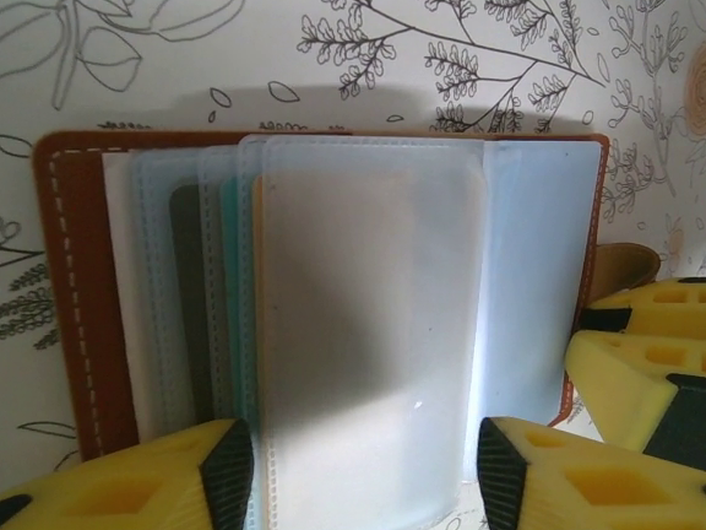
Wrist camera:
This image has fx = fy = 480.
Input: At what distance from the camera does the cover seen at (69, 288) appear? Round it. Spell it out.
Output: Eight centimetres.
Input: Find the distance between point (168, 129) and the camera. Round it. Spell it out.
Output: Nine centimetres.
Input: Check: point (593, 261) nearer than 9 centimetres to camera? Answer yes or no.
Output: No.
Input: How far off is point (10, 295) from whoever took this picture? Round it. Spell it out.
Output: Eight centimetres.
Input: Tell me the distance between the camera and point (409, 480). Round it. Spell it out.
Output: Eleven centimetres.
Input: Which of the two, point (403, 387) or point (655, 49), is further from the camera?
Output: Point (655, 49).
Input: the depth at point (506, 85)? Round it. Spell it out.
Output: Thirteen centimetres.
